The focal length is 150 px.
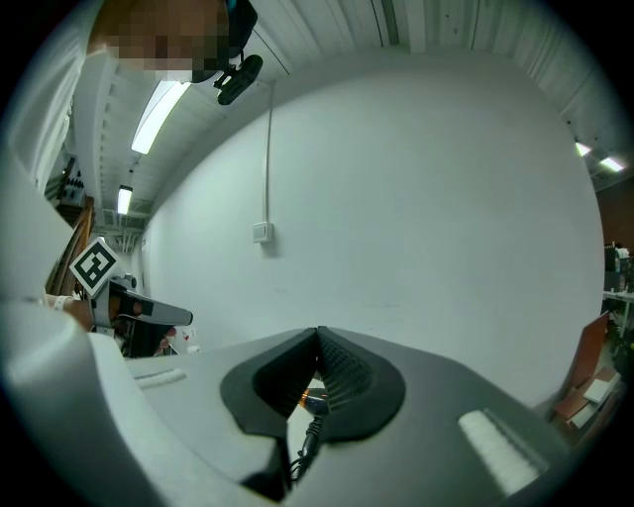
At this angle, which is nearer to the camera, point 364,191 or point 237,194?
point 364,191

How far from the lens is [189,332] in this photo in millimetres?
512

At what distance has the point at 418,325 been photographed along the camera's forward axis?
16.12 inches

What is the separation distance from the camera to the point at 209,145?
1.03m

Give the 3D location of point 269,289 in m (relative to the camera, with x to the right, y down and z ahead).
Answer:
(-0.210, 0.176, 0.651)

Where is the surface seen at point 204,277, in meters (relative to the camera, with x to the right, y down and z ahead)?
(-0.777, 0.188, 0.894)

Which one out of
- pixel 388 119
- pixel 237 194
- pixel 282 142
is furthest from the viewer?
pixel 237 194

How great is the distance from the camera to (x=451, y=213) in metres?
0.39

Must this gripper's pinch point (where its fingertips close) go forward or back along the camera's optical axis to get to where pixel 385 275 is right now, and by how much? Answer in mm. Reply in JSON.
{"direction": "forward", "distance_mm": 361}

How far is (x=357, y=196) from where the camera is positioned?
518 mm

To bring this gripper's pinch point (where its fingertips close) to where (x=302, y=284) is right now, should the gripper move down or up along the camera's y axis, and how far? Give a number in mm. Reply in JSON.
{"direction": "down", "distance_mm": 82}

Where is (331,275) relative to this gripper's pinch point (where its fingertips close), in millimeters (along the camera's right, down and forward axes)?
(62, 39, 437)

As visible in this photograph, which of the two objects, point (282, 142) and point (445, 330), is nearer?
point (445, 330)

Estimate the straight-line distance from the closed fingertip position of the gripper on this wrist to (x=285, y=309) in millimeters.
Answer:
560

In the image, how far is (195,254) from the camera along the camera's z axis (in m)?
0.96

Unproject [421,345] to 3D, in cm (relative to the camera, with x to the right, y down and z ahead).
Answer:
(35.6, 32.0, 39.6)

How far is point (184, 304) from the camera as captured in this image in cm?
104.9

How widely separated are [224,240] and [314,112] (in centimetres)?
86.8

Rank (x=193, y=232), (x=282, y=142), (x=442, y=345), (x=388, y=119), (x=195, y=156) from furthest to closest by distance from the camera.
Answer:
(x=195, y=156) → (x=193, y=232) → (x=282, y=142) → (x=388, y=119) → (x=442, y=345)

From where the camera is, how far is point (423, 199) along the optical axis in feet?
1.40

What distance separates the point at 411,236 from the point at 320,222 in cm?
32.8

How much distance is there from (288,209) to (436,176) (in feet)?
1.92

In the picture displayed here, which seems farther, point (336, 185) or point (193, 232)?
point (193, 232)

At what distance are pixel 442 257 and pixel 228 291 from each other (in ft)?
3.30

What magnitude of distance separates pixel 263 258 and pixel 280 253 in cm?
10.7

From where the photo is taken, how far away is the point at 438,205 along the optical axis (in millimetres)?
405

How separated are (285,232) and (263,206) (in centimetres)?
19.6
